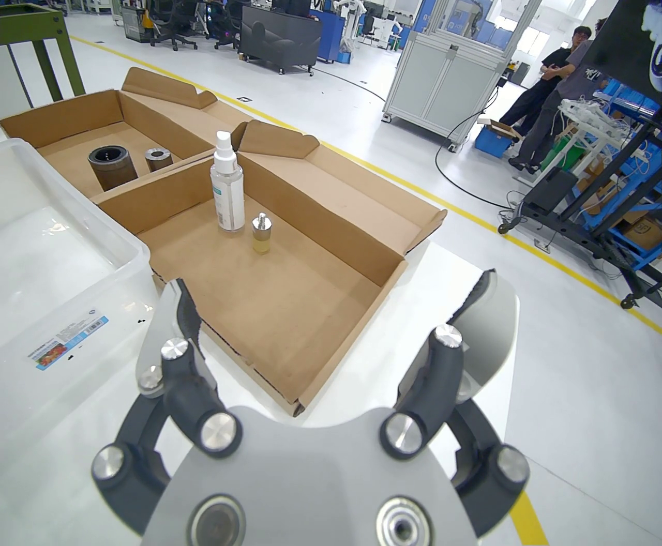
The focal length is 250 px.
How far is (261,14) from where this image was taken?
289.0cm

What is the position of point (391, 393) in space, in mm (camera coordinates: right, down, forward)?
(80, 151, 284)

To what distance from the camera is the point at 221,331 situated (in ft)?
0.93

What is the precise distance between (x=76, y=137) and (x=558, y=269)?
244.6 cm

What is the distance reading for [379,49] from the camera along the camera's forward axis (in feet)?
21.63

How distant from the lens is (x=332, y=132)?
7.301ft

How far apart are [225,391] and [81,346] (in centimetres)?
13.7

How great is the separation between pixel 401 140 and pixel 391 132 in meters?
0.18

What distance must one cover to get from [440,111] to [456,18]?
2.713ft

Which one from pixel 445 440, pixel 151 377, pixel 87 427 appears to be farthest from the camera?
pixel 445 440

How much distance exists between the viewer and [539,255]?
5.502 ft

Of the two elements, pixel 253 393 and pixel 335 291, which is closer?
pixel 253 393

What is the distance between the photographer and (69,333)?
0.646 feet

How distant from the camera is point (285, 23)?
2872mm

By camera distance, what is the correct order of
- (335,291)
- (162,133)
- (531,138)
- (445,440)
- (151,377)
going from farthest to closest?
1. (531,138)
2. (162,133)
3. (335,291)
4. (445,440)
5. (151,377)

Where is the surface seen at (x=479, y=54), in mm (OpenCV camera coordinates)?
(1436, -1910, 2081)

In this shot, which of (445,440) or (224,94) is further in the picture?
(224,94)

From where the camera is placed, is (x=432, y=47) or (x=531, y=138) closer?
(x=432, y=47)

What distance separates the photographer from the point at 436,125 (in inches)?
100.67

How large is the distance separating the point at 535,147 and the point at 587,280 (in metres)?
1.75

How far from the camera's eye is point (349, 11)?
4.87m

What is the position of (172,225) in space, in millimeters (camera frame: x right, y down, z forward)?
(-224, -57, 367)

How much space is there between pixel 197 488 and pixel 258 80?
3.64 m
